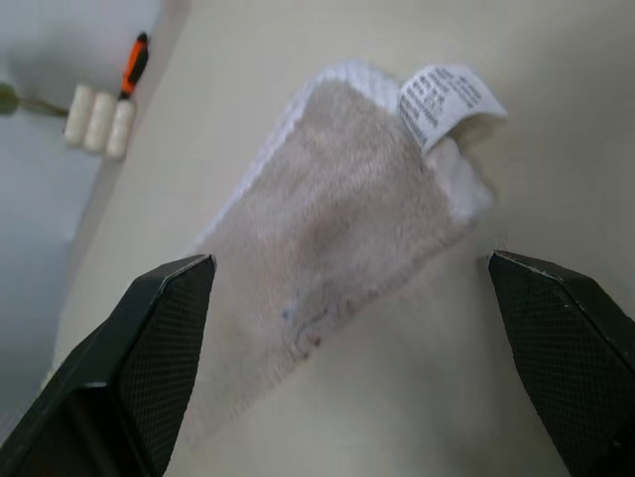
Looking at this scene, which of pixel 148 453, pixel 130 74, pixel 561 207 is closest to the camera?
pixel 148 453

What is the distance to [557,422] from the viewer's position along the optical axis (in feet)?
0.232

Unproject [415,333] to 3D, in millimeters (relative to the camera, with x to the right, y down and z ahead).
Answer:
(28, 26, 109)

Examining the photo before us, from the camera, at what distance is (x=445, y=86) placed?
4.06 inches

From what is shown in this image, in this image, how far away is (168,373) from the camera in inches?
2.74

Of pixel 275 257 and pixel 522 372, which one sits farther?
pixel 275 257

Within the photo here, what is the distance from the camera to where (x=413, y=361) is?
0.355 ft

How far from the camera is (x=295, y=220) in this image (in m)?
0.151

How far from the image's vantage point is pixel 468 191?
0.099 meters

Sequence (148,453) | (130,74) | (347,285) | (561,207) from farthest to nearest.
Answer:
(130,74)
(347,285)
(561,207)
(148,453)

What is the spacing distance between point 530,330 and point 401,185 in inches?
2.02

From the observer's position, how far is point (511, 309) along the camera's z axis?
0.084 meters

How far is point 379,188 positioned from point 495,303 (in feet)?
0.149

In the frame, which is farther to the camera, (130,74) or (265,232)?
(130,74)

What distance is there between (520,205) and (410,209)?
0.091 feet

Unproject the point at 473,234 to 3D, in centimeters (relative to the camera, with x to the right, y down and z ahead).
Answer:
(4.1, -0.1, 9.9)

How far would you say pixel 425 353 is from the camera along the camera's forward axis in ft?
0.348

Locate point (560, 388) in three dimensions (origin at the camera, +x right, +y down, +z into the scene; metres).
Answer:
(0.044, 0.027, 0.070)

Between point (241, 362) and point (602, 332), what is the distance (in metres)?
0.143

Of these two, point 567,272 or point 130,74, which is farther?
point 130,74

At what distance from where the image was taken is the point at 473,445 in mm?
92

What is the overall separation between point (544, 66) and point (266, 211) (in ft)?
0.369

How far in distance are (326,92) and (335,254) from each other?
0.061 m
